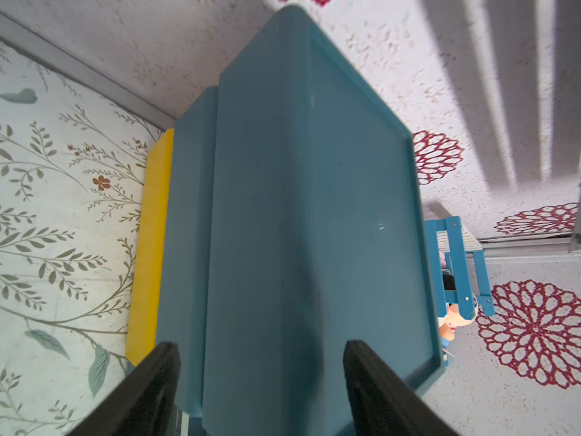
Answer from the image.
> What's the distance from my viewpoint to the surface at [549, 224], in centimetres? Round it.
57
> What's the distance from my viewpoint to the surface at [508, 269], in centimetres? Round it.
72
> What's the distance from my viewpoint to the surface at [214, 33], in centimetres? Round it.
22
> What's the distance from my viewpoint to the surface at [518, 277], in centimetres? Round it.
70
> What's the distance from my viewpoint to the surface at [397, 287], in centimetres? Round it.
18
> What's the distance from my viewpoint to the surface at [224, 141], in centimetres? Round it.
15
